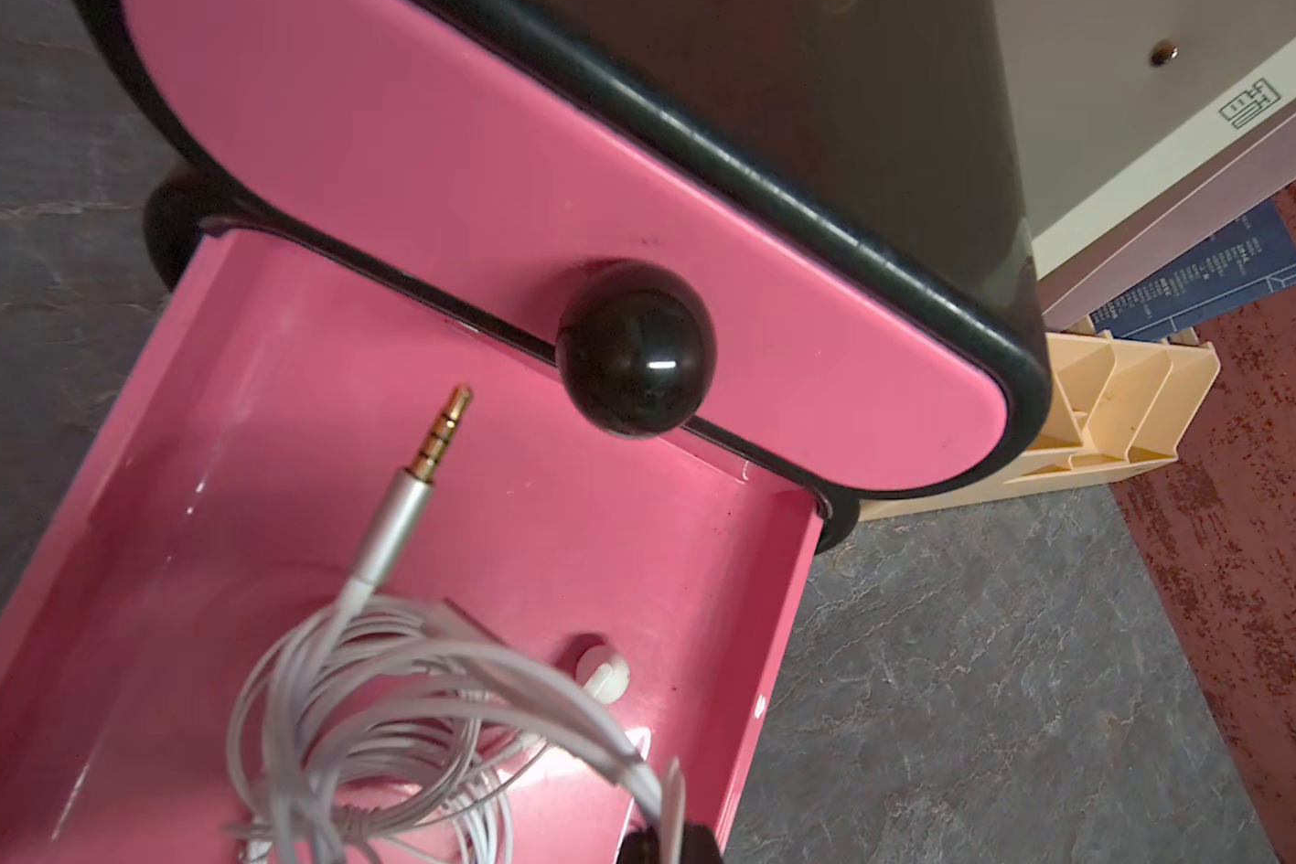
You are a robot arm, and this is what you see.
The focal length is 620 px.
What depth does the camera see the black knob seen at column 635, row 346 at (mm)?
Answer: 108
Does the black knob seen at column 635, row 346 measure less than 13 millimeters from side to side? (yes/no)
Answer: no
